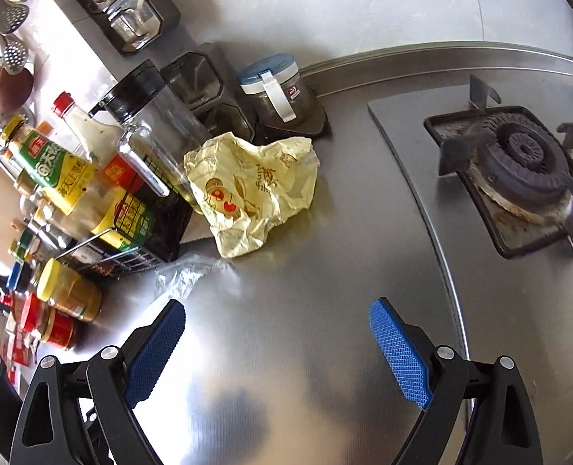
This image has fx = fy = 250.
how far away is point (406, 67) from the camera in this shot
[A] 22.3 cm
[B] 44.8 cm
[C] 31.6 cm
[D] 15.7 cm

C

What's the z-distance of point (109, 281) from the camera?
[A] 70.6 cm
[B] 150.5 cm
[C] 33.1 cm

C

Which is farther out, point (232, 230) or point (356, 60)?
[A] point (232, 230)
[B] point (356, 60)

B

